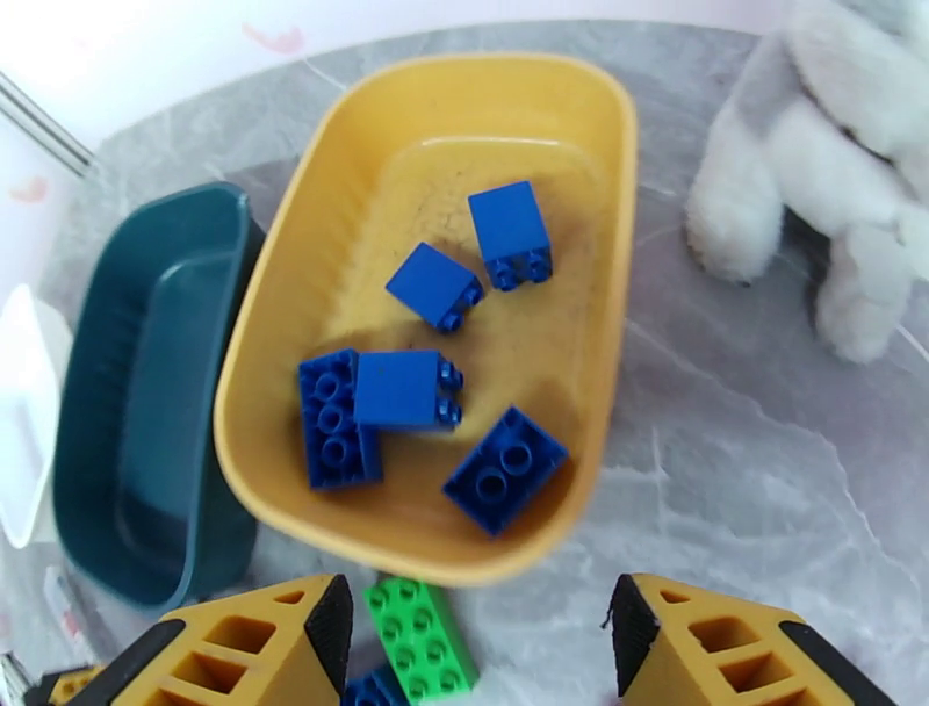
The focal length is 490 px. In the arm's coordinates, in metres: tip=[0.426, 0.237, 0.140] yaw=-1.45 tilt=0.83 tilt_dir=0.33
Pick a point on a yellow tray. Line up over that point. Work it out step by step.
Yellow tray: pixel (585, 302)
Where the gripper would land: (527, 568)
Error right in the image ≈ 0.026 m
Error up in the image ≈ 0.119 m
Image right, in the arm's axes = (cos(yaw), sin(yaw)) = (cos(-1.45), sin(-1.45)) = (0.121, -0.993)
Image up, in the arm's axes = (-sin(yaw), cos(yaw)) = (0.993, 0.121)
Move = error right × image right + error up × image up = 0.026 × (0.121, -0.993) + 0.119 × (0.993, 0.121) = (0.121, -0.011) m
Target = tip + move = (0.426, 0.237) + (0.121, -0.011) = (0.547, 0.226) m
Distance to move = √(0.121² + (-0.011)²) = 0.121 m
Lined up before the move (within 0.02 m)? 0.121 ≥ 0.02, so no
